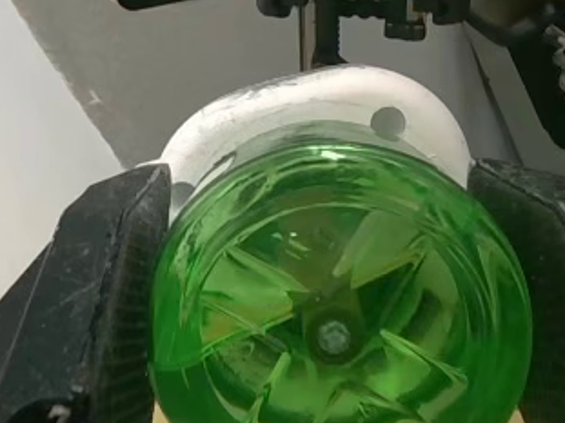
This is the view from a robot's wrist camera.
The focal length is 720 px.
Question: From where this photo was taken, how far away is the surface at x=418, y=167?
A. 7.9 centimetres B. 4.5 centimetres
Answer: A

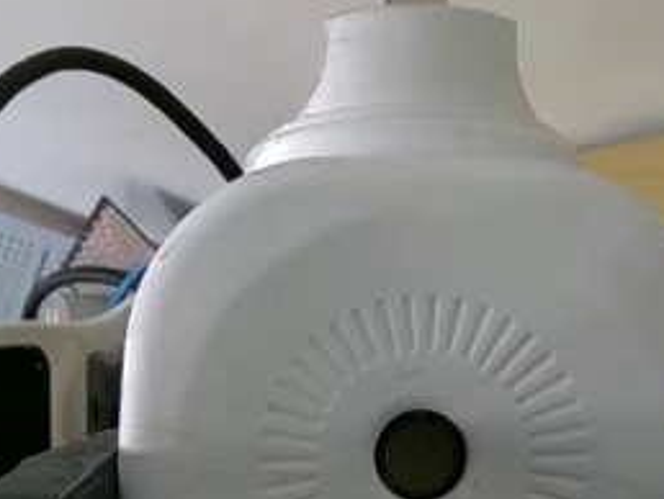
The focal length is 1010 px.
Question: From where this photo was taken, how far away is the surface at x=238, y=199?
A. 4.5 centimetres B. 9.2 centimetres C. 2.2 centimetres
Answer: B

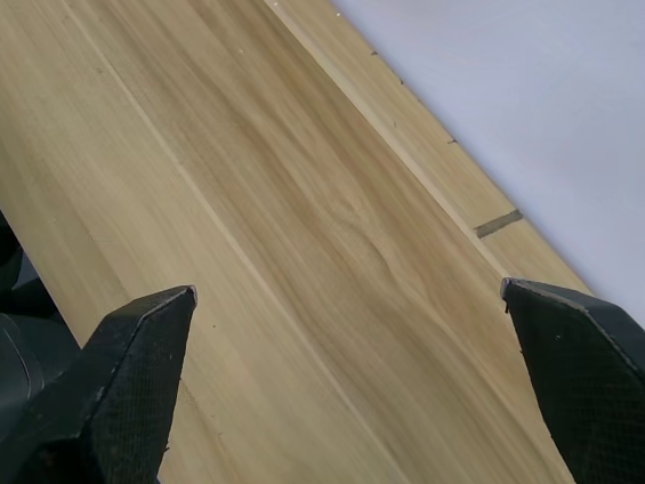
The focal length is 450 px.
Question: From where this photo was taken, how far away is the surface at x=300, y=204?
A. 10.1 centimetres B. 16.6 centimetres C. 27.4 centimetres
Answer: C

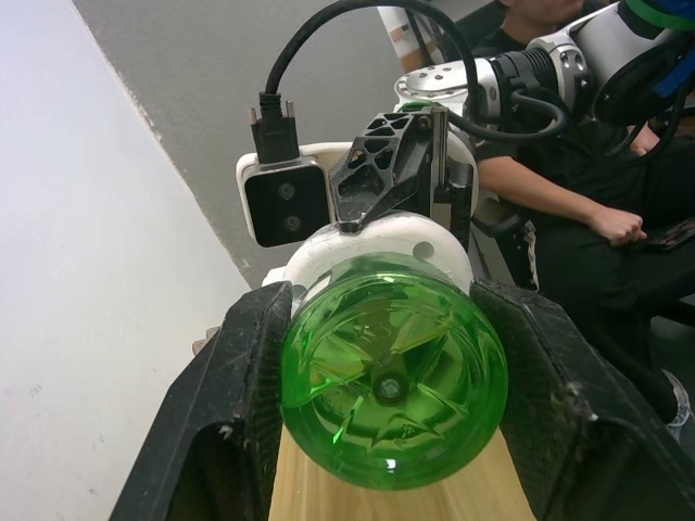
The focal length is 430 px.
Question: From where this photo was taken, how far away is the surface at x=329, y=261?
A. 10.2 centimetres B. 14.5 centimetres
Answer: A

